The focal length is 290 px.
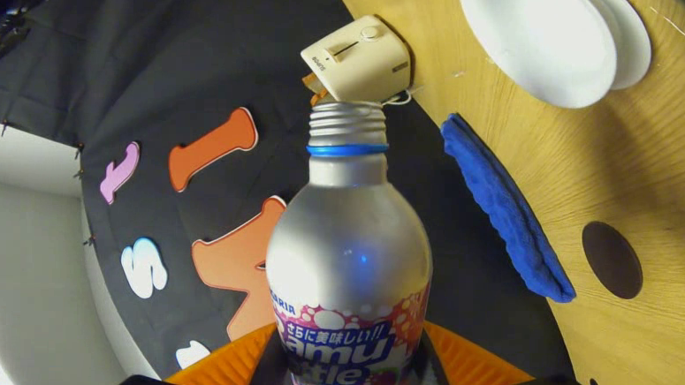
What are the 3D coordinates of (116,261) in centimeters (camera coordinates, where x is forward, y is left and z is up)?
(76.8, 84.1, -27.3)

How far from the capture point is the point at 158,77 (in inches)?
24.49

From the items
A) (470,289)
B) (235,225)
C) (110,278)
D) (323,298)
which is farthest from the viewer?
(110,278)

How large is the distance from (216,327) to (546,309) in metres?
0.752

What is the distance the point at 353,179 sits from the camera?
91 mm

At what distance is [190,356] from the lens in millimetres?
613

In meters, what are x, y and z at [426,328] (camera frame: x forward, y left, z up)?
(0.116, -0.040, -0.073)

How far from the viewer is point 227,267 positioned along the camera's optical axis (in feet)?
1.933

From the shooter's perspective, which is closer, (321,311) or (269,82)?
(321,311)

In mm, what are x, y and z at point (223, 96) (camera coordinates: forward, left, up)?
(647, 306, 285)

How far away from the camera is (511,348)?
1.268 feet

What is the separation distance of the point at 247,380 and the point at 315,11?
0.737 metres

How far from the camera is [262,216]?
0.581m

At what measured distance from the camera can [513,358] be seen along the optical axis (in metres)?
0.376

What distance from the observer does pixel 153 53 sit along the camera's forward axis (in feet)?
1.928

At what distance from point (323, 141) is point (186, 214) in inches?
28.35

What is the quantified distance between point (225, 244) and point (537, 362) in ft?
2.429

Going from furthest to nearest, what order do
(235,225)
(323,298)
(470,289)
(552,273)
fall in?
(235,225) > (470,289) > (552,273) > (323,298)

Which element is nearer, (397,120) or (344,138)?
(344,138)

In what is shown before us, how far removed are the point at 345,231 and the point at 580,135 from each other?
19.7cm

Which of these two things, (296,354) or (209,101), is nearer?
(296,354)

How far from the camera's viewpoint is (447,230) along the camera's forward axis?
0.498 meters

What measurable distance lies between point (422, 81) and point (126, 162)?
91.5 cm
